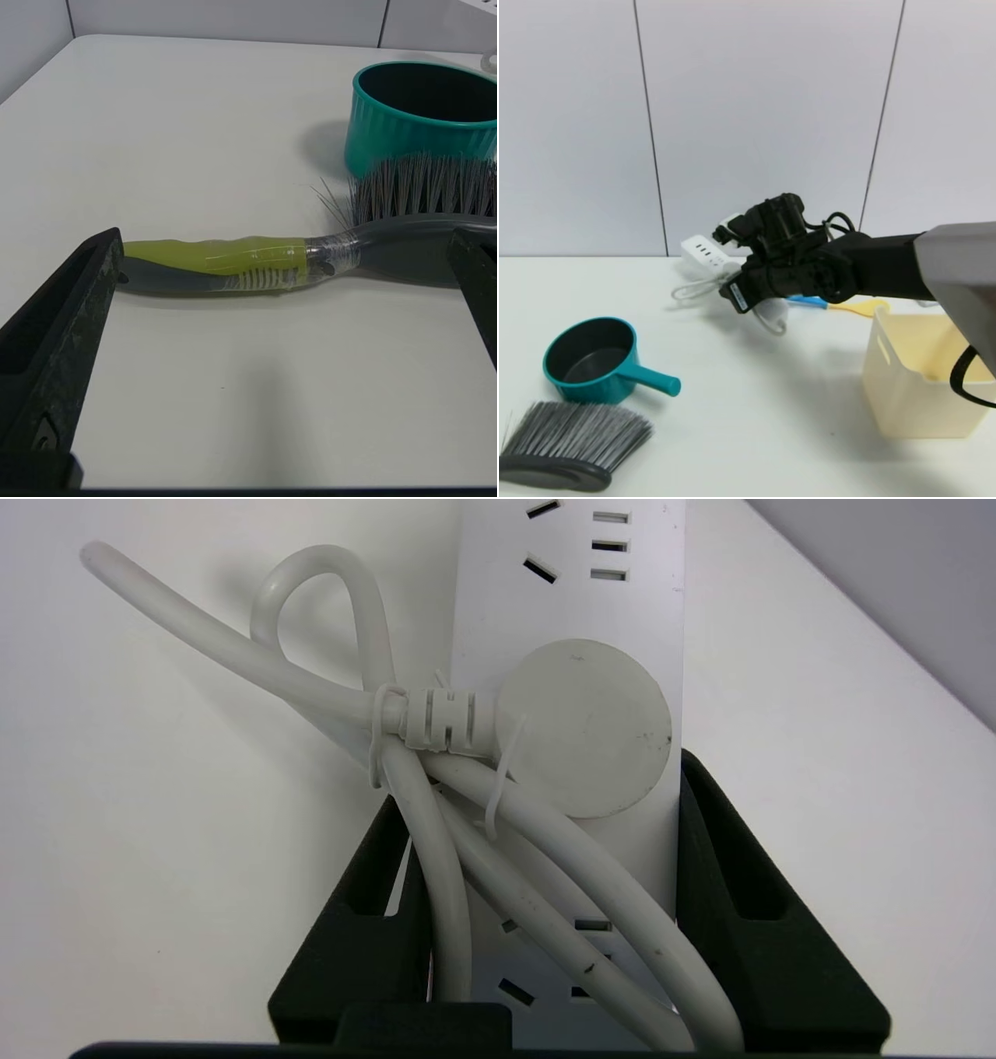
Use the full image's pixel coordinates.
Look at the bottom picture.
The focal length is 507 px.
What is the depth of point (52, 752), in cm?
15.4
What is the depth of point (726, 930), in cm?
7.8
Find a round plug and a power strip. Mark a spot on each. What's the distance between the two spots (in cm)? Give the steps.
Round plug: at (585, 728), depth ≈ 9.6 cm
Power strip: at (572, 599), depth ≈ 11.2 cm
Difference across the image ≈ 3.0 cm
Depth difference = 11.2 - 9.6 = 1.6 cm
Distance = √(difference across the image² + depth difference²) = √(3.0² + 1.6²) = 3.4 cm
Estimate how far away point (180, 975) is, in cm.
14.7
